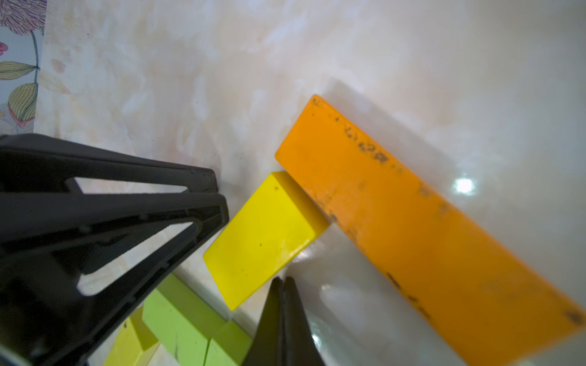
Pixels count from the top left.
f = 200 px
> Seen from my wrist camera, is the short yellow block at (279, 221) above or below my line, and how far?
39 mm up
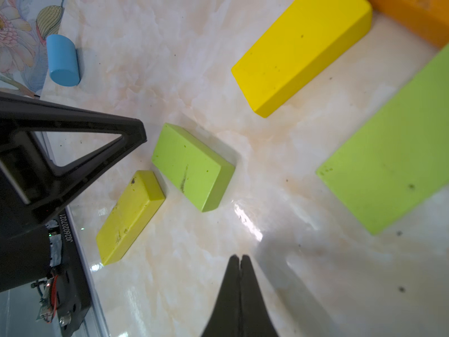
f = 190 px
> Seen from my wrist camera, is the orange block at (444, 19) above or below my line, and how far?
100 mm up
